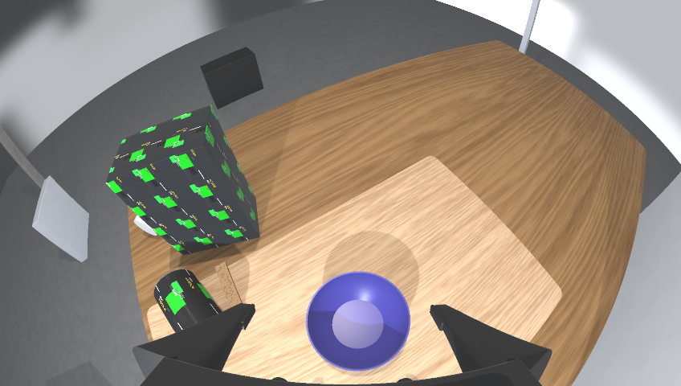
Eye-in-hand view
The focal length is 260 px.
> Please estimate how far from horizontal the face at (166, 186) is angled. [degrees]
90°.
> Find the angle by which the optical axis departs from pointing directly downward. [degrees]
36°.
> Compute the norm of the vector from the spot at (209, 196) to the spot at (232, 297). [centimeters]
15.4 cm.
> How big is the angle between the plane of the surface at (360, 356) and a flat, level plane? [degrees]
45°.
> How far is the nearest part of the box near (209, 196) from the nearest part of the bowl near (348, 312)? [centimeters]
14.1 cm.
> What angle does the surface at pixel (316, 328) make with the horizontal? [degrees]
54°.
